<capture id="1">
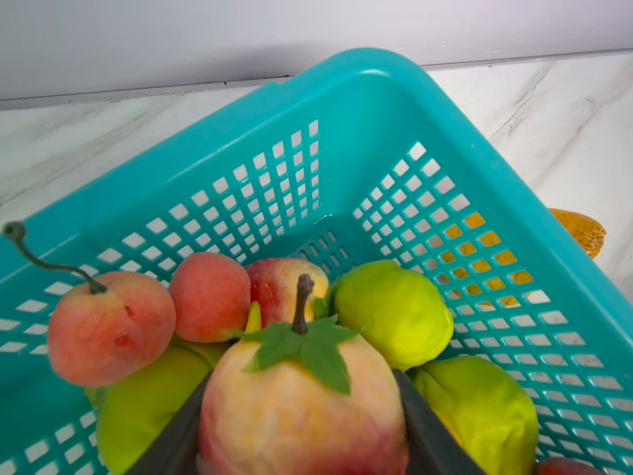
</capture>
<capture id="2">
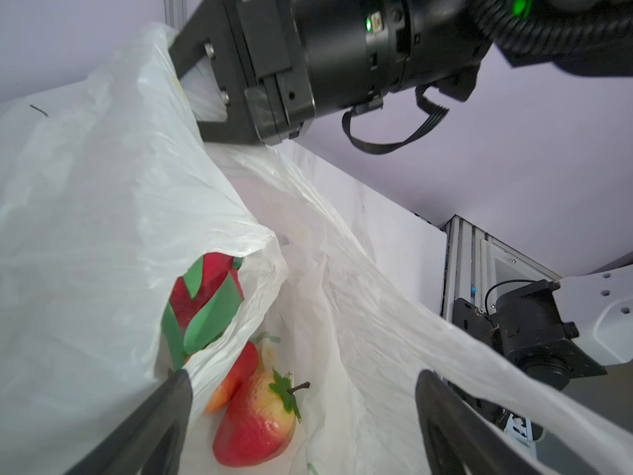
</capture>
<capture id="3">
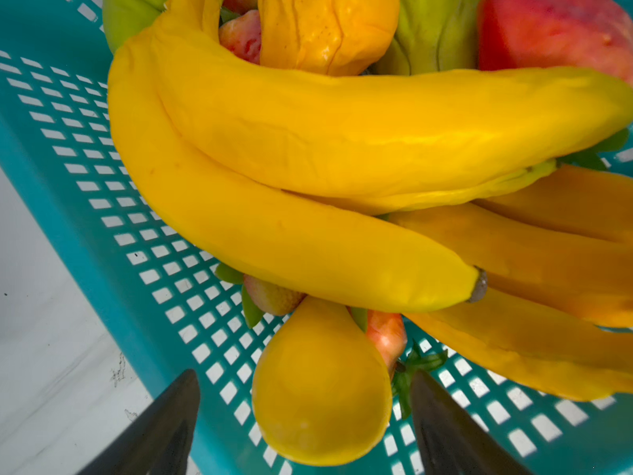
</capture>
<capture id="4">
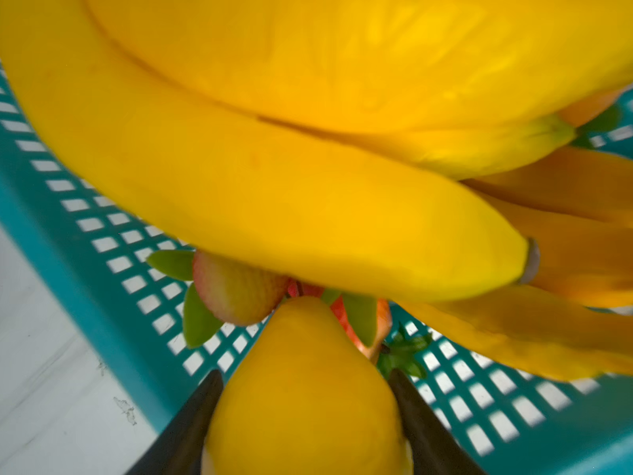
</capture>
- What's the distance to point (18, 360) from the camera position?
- It's roughly 0.236m from the lens.
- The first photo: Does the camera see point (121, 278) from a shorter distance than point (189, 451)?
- No.
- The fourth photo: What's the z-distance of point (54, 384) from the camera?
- It's about 0.234m away.
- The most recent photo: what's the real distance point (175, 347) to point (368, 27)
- That's roughly 0.130m.
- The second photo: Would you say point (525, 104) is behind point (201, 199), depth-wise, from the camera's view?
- Yes.
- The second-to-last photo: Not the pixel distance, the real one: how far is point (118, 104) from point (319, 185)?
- Roughly 0.095m.
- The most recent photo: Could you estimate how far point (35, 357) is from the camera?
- I'd say 0.234m.
